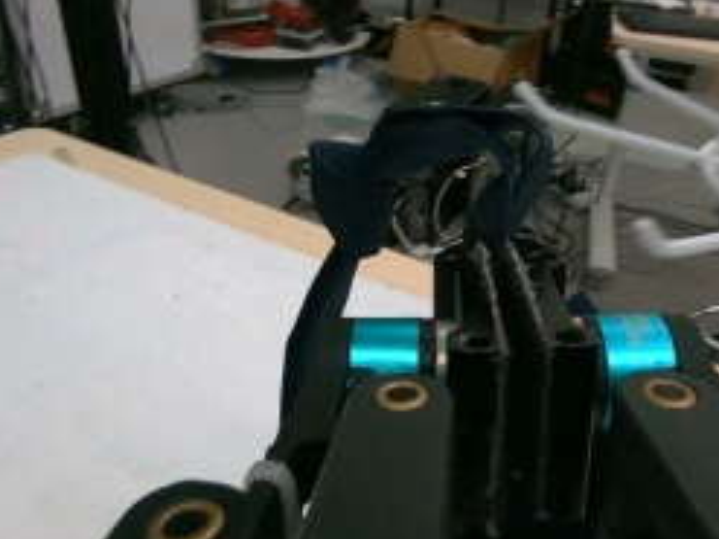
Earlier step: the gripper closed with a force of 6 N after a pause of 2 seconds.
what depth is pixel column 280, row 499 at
0.06 m

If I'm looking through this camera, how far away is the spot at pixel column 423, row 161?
0.11 m

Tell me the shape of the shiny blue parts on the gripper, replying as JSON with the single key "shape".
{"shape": "cylindrical"}

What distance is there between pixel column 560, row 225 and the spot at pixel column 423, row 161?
1.98 m

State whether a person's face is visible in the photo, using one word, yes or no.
No

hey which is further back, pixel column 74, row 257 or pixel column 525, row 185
pixel column 74, row 257

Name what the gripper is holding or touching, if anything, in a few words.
a dark blue strip of fabric

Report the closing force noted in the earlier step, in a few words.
6 N

